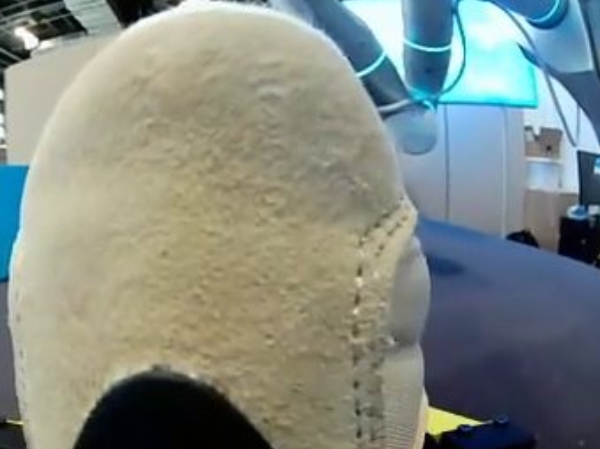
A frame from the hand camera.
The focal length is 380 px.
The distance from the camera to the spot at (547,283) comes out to 28.9 centimetres.
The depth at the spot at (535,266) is 34.2 centimetres.
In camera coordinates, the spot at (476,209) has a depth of 257.9 centimetres.
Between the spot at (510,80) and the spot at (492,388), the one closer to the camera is the spot at (492,388).
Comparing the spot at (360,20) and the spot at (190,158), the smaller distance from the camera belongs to the spot at (190,158).
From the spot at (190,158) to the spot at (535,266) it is 40.2 centimetres.
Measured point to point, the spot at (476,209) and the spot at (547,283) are 254.4 centimetres apart.
